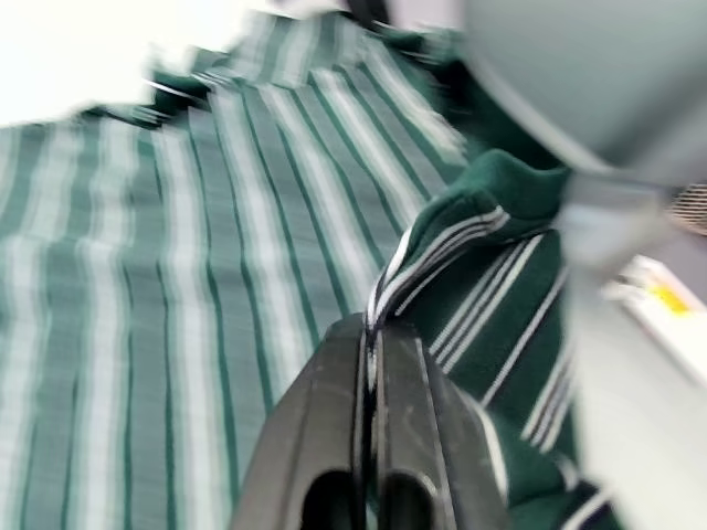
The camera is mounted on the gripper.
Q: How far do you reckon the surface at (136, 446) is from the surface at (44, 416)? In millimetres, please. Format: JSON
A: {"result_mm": 49}
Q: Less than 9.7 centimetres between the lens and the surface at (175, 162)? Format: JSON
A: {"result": false}
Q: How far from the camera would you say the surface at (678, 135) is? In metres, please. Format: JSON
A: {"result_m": 0.149}
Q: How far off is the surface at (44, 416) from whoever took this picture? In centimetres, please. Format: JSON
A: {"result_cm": 15.3}
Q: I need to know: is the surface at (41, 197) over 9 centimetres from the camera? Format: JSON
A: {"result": true}
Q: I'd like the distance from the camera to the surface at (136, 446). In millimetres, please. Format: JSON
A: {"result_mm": 147}
